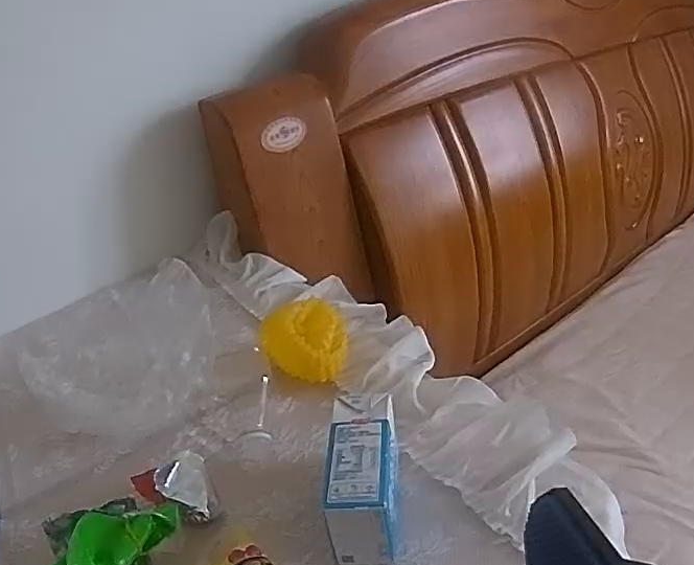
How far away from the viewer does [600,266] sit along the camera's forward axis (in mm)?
1133

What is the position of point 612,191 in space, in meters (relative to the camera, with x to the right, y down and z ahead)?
(0.484, -0.165, 1.090)

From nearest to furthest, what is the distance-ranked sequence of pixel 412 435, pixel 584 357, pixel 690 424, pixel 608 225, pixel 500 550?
pixel 500 550 → pixel 412 435 → pixel 690 424 → pixel 584 357 → pixel 608 225

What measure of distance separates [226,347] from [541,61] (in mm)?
690

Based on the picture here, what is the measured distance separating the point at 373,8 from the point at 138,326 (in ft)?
1.61

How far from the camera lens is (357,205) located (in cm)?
79.3

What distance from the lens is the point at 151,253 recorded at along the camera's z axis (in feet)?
2.54

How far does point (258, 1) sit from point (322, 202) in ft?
0.87

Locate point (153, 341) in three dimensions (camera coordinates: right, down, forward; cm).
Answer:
(-19.3, 5.9, 62.2)

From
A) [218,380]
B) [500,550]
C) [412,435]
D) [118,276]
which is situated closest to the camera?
[500,550]

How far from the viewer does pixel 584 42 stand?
3.339ft

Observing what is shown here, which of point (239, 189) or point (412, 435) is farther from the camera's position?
point (239, 189)

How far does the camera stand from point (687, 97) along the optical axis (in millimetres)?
1236

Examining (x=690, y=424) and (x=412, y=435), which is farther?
(x=690, y=424)

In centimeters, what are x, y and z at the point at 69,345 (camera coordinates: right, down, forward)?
(-29.8, 6.7, 64.9)

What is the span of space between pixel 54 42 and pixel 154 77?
0.13m

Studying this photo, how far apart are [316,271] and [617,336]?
580 millimetres

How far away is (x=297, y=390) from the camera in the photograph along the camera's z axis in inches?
21.85

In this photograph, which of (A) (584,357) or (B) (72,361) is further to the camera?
(A) (584,357)

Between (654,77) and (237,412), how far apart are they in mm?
1082

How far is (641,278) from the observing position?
117.8cm

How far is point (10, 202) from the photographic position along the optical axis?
644 millimetres

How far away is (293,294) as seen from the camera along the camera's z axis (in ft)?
2.20
